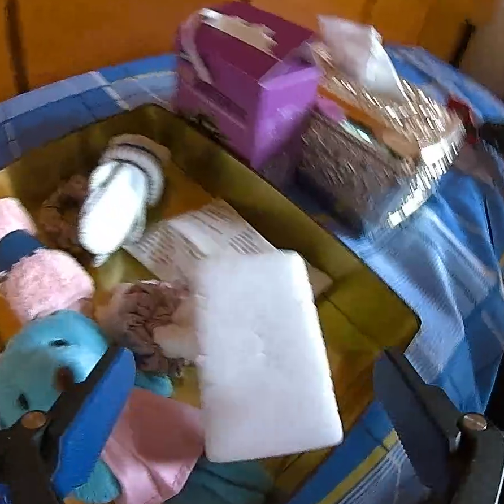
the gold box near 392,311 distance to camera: 7.7 inches
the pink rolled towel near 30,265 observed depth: 6.9 inches
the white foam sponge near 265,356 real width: 2.1 inches
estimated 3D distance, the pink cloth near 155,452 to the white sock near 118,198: 6.3 inches
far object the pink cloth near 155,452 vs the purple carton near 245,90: the purple carton
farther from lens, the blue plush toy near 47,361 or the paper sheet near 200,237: the paper sheet
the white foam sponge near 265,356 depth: 5.4 inches
